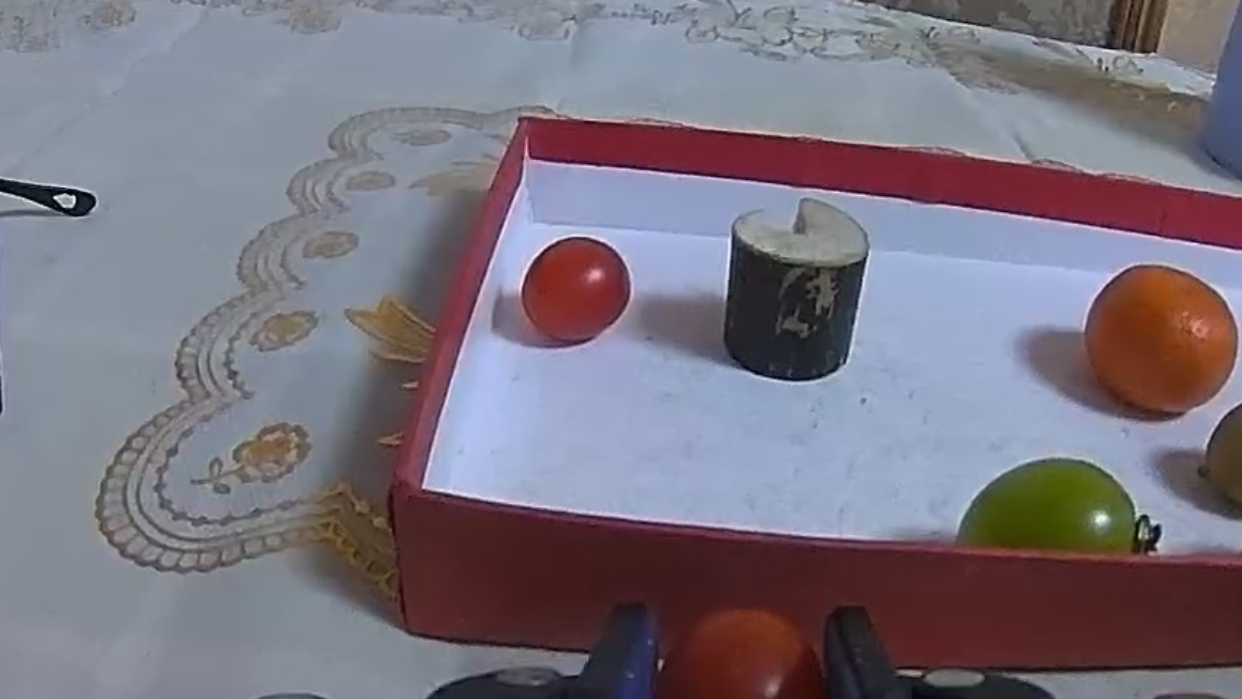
[request] From the camera's view, to reach the red box at <1010, 596>, which way must the dark cylinder travel horizontally?
[reply] right
[request] If someone slid the dark cylinder over to the red box at <1010, 596>, would it travel up or down in the frame?
[reply] down
[request] Does the dark cylinder have a width smaller than 0.081 m?
[reply] yes
